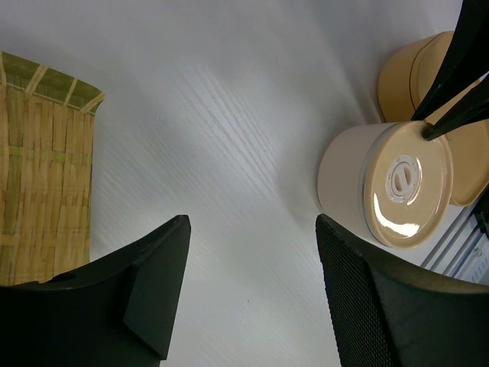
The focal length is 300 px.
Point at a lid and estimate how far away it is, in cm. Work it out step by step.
Location: (409, 168)
Edges: (408, 122), (408, 248)
Size in the image = 248 − 122 = 126 px
Real size ≈ 11.3 cm
Depth = focal length × real size / size in the image = 300 × 11.3 / 126 = 26.9 cm
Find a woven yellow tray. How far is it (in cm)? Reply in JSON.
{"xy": [48, 107], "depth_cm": 16.9}
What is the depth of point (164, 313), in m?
0.111
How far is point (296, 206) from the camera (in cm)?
29.3
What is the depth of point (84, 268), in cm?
8.3
